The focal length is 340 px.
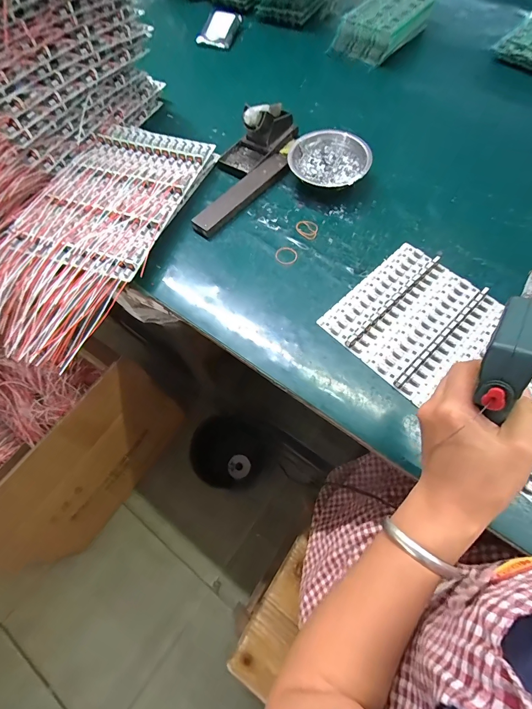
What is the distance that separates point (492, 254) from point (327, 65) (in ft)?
1.66

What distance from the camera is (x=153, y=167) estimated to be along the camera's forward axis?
21.65 inches

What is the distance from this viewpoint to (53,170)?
1.791 ft

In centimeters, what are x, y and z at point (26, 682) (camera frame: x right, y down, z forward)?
(-60.5, 83.1, 86.5)

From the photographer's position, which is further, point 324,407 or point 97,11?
point 97,11

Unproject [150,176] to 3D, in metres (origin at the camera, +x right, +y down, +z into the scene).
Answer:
(-0.179, -0.276, 0.531)

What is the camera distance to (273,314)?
0.46 metres

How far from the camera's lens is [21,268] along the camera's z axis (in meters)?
0.47

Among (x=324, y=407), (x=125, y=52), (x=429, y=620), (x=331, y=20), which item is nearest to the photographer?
(x=429, y=620)

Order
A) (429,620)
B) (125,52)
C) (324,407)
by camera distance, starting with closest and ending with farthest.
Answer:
(429,620)
(324,407)
(125,52)

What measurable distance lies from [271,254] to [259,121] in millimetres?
234

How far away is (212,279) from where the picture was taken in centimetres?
49.1

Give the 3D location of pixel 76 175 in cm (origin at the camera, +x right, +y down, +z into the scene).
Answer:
(-29.8, -28.0, 53.6)

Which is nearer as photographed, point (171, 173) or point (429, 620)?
point (429, 620)

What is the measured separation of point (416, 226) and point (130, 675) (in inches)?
48.71

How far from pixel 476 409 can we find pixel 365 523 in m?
0.29

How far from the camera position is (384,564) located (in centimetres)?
25.9

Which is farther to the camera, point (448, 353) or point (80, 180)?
point (80, 180)

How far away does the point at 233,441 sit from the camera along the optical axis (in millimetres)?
985

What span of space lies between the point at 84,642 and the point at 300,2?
5.375ft

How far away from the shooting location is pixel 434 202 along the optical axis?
0.54 metres

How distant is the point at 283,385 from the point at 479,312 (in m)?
0.28

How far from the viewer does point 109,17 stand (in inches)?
20.75
